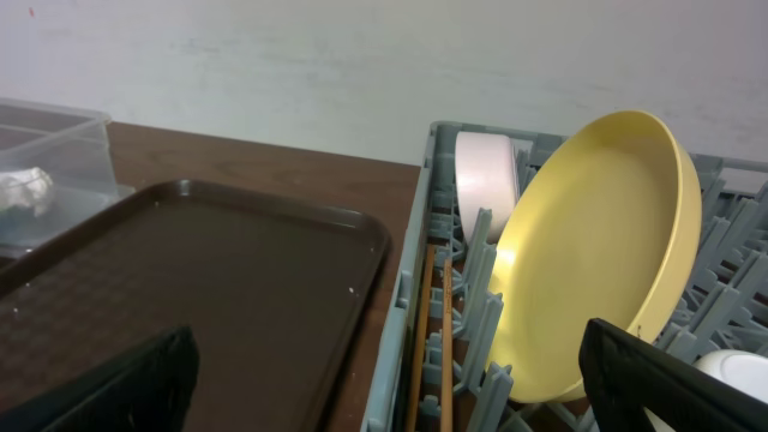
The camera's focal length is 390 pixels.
Does the black tray @ <246, 264> sit on the left-hand side of the gripper in this picture? Return JSON.
=> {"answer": true}
How far ahead of the fingertips is the black tray @ <246, 264>, measured along the gripper's pointing direction? Give it in inches. Return JSON.
=> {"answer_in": 9.8}
